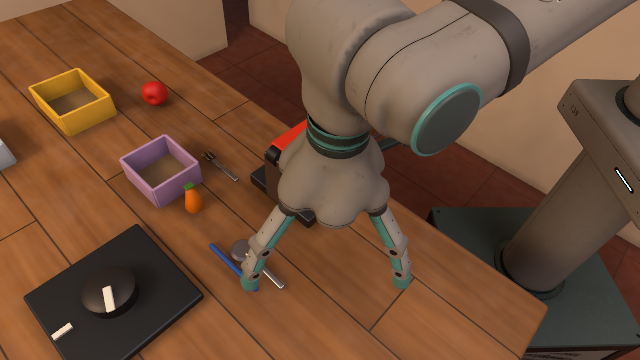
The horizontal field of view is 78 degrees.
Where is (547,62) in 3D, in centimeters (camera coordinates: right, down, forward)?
(86.0, -44.4, 150.0)

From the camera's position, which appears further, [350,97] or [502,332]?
[502,332]

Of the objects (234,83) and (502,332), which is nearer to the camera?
(502,332)

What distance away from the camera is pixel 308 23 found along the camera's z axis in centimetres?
27.2

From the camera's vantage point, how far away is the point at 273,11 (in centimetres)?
240.9

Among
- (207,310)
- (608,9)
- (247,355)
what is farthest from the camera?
(207,310)

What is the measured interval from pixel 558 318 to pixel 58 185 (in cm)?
126.0

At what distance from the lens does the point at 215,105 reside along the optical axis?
87.9cm

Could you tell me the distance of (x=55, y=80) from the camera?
835 millimetres

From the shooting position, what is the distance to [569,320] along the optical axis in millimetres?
1106

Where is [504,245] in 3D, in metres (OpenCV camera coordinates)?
(0.580, 0.206, 1.247)

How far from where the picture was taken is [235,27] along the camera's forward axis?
2599mm

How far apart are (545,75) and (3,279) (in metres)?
1.728

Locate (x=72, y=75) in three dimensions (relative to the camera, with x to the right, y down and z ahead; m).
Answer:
(-0.534, -0.225, 0.855)

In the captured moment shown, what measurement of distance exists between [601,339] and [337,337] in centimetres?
92.3

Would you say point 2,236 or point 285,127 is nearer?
point 2,236

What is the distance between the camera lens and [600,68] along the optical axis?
1.392 m

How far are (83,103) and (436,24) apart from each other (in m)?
0.842

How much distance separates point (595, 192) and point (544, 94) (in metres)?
0.861

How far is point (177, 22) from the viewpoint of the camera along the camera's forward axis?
2.098 meters

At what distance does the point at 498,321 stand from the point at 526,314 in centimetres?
4.9

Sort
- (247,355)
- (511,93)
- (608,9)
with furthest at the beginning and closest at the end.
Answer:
(511,93)
(247,355)
(608,9)

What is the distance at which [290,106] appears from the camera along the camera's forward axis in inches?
82.96
